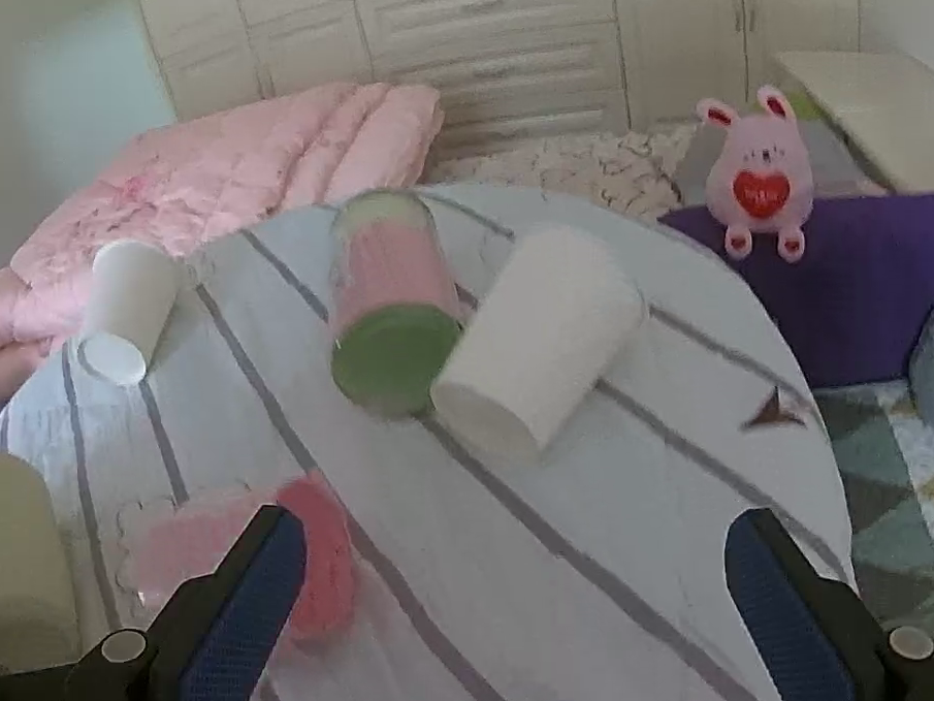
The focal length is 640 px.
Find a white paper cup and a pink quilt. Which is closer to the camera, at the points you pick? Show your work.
White paper cup: pixel (561, 307), depth ≈ 26.0 cm
Pink quilt: pixel (183, 185), depth ≈ 114.4 cm
Comparison: 26.0 < 114.4
Closer to the camera: white paper cup
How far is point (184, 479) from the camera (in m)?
0.298
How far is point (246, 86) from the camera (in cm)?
194.1
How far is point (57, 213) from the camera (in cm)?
126.9
